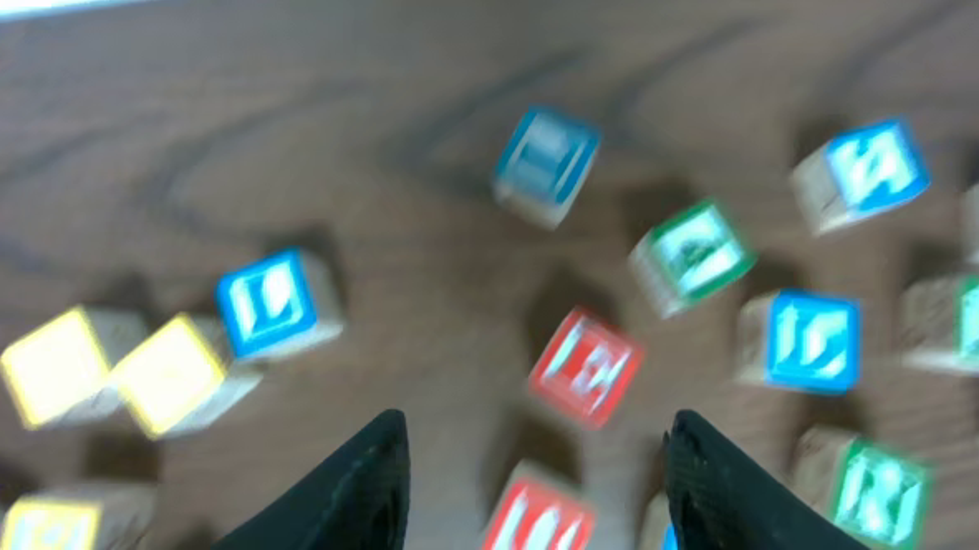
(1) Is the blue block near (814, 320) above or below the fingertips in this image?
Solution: In the image, the blue block near (814, 320) is above the fingertips.
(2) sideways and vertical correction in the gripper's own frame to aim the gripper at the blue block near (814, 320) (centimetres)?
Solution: Move 10.1 centimetres right and 3.4 centimetres down.
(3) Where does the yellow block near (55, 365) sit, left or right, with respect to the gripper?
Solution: Going by the photo, left.
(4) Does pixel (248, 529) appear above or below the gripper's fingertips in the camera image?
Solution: In the camera image, pixel (248, 529) is below the gripper's fingertips.
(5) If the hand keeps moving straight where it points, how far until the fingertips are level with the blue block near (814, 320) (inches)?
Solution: 3.6 inches along the approach axis.
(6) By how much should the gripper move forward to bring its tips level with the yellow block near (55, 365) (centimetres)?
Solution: 8.0 centimetres forward.
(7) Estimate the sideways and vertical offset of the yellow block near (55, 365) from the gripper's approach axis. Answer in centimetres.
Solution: It's 16.7 centimetres left and 4.6 centimetres down.
